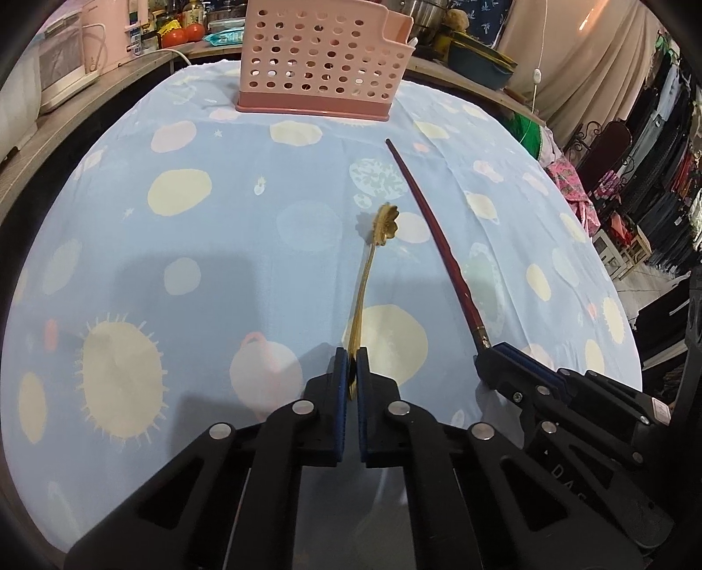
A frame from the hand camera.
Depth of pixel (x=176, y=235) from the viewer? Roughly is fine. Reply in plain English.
Pixel (x=176, y=235) has a depth from the camera of 14 cm.

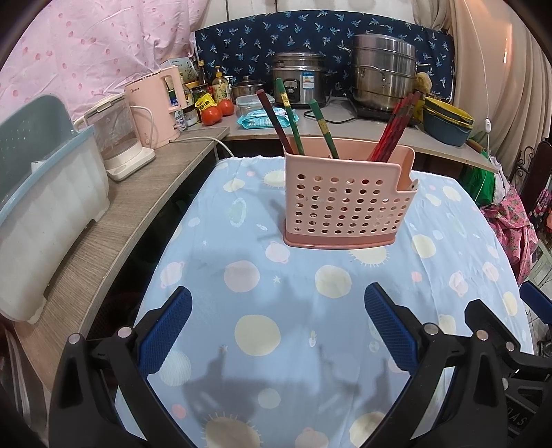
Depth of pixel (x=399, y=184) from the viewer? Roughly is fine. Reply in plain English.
Pixel (x=399, y=184) has a depth from the camera of 28 cm.

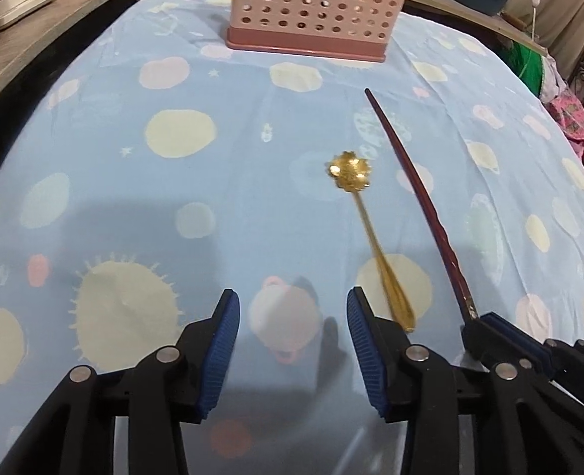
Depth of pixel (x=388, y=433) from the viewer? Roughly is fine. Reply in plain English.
Pixel (x=388, y=433) has a depth from the camera of 12 cm.

